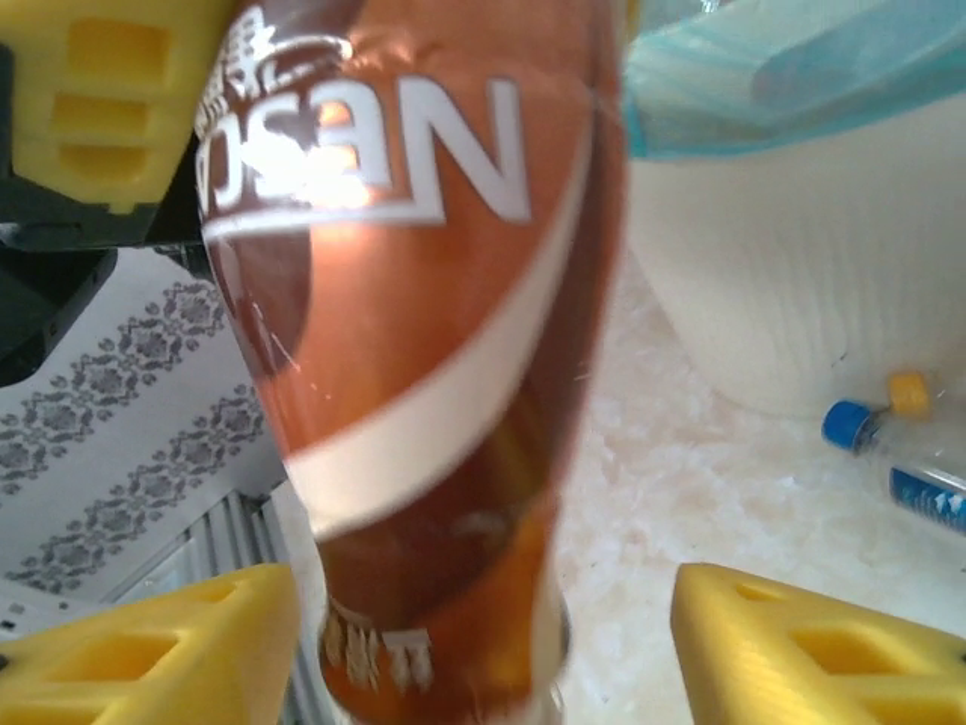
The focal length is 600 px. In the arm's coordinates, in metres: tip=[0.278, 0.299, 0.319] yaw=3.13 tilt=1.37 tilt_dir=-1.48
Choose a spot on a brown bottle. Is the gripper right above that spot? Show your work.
Brown bottle: at (423, 348)
Going straight down, the gripper lands at: (487, 593)
Gap right in the image ≈ 0.017 m, after correcting for the viewing angle (in raw pixels, the point is left of the landing spot)
Gap up in the image ≈ -0.003 m
Image right, in the arm's axes = (cos(yaw), sin(yaw)) = (cos(3.13), sin(3.13)) = (-1.000, 0.012)
Image up, in the arm's axes = (-sin(yaw), cos(yaw)) = (-0.012, -1.000)
Move = gap right · image right + gap up · image up = 0.017 · (-1.000, 0.012) + (-0.003) · (-0.012, -1.000) = (-0.017, 0.003) m
Target = tip + move = (0.278, 0.299) + (-0.017, 0.003) = (0.261, 0.302) m
Distance to move = √((-0.017)² + 0.003²) = 0.017 m
Lined up (within 0.02 m)? 0.017 < 0.02, so yes
